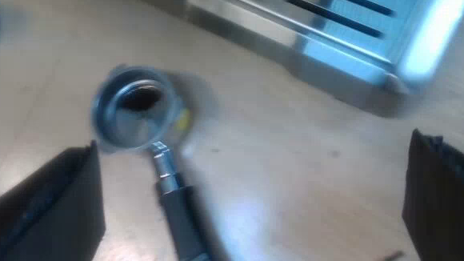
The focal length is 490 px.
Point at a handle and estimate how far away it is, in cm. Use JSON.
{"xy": [188, 240], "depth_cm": 32.1}
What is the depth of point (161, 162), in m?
0.345
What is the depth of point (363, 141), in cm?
34.8
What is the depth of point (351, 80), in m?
0.315
